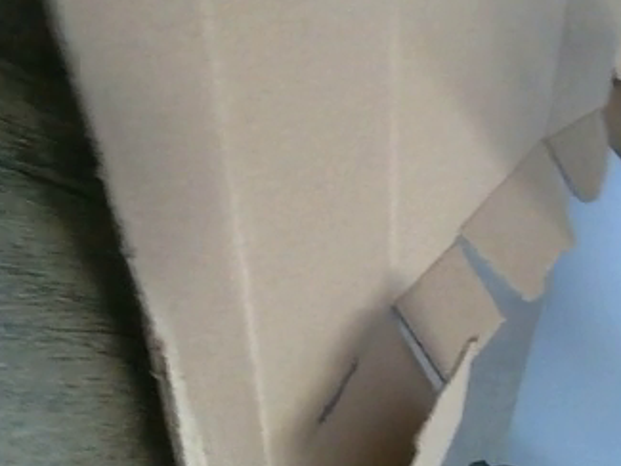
viewer distance to the spot at 121,409:
0.137 metres
the spot at 33,251 depth from viewpoint:
0.108 metres
the spot at 69,123 distance from lens:
0.109 metres
lens-to-spot at 547,461 distance:
0.760 metres
